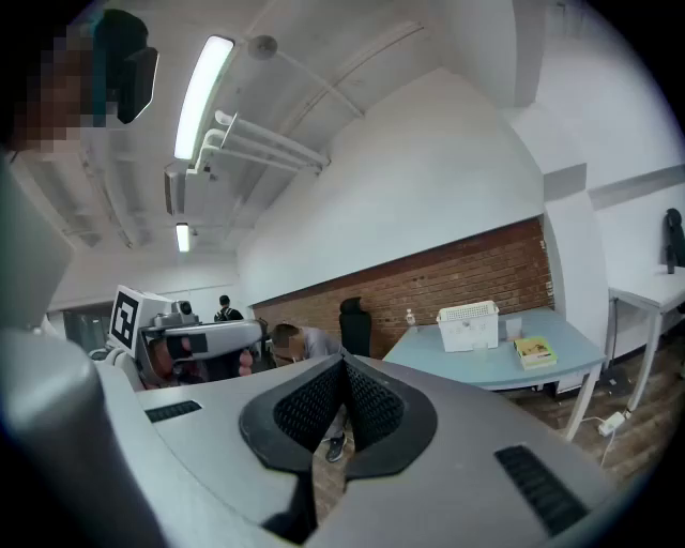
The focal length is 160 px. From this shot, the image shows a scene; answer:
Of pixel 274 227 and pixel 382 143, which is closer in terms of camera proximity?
pixel 382 143

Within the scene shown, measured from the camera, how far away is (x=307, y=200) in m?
1.969

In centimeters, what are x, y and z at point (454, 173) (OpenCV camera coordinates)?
(83.6, -79.2, 98.5)

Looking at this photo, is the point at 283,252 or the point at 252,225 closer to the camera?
the point at 283,252

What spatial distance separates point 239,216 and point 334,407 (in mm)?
3431

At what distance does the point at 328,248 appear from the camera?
6.025 ft

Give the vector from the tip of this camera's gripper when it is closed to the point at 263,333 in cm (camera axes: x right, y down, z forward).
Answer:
(-8.4, 1.0, 5.4)

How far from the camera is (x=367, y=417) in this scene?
0.250 ft

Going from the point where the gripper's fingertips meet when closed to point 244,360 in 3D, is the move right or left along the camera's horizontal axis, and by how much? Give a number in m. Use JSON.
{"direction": "left", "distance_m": 0.117}

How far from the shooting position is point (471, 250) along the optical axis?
3.619 ft

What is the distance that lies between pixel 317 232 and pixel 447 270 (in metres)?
1.477

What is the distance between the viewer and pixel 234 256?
148.11 inches

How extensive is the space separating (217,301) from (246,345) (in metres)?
4.264

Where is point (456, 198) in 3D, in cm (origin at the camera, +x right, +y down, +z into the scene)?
(83.6, -58.9, 101.3)

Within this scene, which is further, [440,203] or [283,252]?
[283,252]

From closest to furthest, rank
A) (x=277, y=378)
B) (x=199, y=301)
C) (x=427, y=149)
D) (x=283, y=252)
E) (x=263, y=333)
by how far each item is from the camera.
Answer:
(x=277, y=378), (x=263, y=333), (x=427, y=149), (x=283, y=252), (x=199, y=301)

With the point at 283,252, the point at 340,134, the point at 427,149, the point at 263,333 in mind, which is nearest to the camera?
the point at 263,333

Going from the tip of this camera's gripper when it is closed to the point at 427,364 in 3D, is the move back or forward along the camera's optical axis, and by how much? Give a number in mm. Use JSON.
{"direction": "forward", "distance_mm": 687}

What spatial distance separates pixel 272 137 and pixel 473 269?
221.3cm

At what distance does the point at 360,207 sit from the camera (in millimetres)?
1525

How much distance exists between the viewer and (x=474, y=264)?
3.606ft

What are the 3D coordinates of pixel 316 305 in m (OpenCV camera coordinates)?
(-0.432, 0.426, 2.271)

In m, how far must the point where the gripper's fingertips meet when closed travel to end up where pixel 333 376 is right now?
0.017

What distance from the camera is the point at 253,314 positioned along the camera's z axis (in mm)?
3794

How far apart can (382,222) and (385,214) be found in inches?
2.90

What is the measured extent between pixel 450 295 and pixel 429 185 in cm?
93.7

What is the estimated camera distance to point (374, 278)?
167.9 centimetres
